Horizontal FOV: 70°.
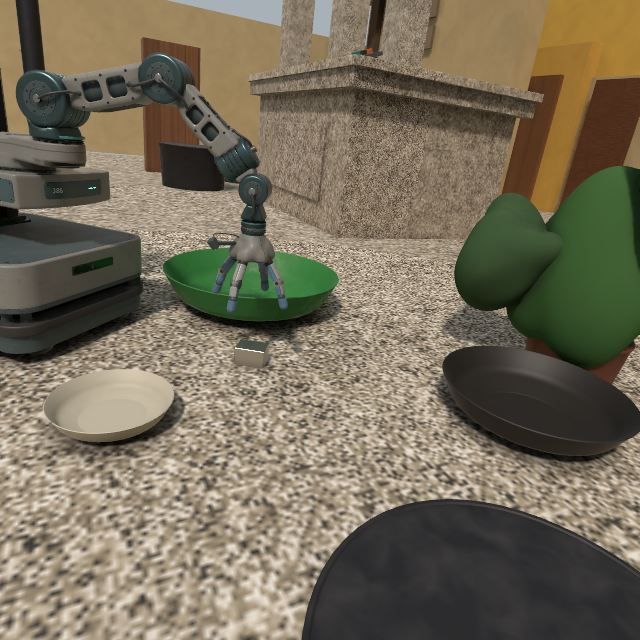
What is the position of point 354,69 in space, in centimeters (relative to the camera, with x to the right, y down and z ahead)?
(18.7, -135.6, 249.0)

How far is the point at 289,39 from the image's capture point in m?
4.818

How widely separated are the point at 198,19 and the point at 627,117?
19.898ft

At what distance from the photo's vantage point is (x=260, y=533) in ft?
2.354

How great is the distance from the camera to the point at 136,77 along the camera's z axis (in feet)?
3.154

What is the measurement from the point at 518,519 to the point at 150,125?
5.626 metres

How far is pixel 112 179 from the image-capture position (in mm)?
4354

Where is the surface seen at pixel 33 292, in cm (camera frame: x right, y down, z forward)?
(-65.0, -6.2, 104.4)

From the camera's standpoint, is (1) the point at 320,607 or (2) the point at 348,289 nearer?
(1) the point at 320,607

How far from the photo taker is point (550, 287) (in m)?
1.241

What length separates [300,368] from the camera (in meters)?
1.240

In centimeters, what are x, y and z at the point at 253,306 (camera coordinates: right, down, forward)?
(-19.6, -4.0, 135.5)

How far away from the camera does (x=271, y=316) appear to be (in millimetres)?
1403

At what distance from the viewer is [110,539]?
26.68 inches

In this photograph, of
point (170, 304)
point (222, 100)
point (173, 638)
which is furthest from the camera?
point (222, 100)

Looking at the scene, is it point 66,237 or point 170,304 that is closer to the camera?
point 66,237

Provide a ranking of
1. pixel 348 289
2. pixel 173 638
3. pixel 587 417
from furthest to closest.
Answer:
pixel 348 289 → pixel 587 417 → pixel 173 638

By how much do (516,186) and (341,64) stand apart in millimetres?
4458

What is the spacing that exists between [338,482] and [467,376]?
1.822 ft

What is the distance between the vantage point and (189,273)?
1699 mm

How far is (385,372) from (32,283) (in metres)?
0.892

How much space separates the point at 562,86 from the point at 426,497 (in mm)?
6432
